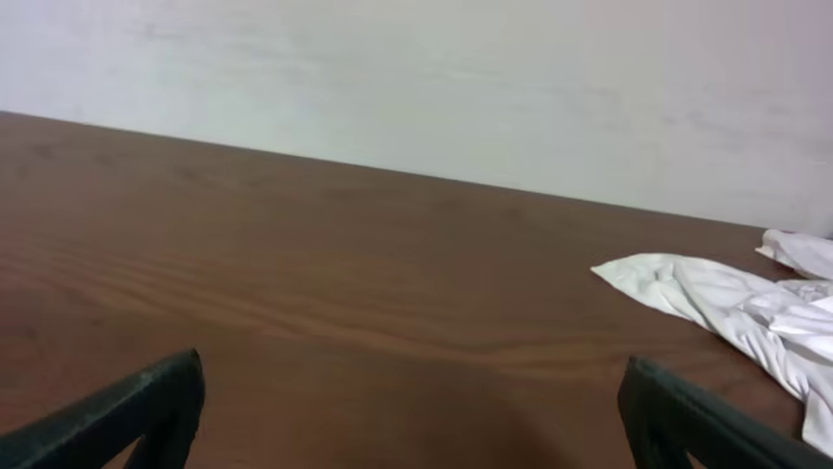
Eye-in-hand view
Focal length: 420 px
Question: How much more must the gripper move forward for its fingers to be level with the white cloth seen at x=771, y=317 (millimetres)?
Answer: Roughly 238 mm.

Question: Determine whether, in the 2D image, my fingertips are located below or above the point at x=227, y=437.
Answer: In the 2D image, the fingertips are above the point at x=227, y=437.

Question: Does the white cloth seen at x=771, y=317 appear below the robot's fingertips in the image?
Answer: No.

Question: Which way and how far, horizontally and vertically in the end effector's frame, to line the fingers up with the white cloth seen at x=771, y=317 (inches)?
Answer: Move 12.5 in to the right and 6.0 in down.

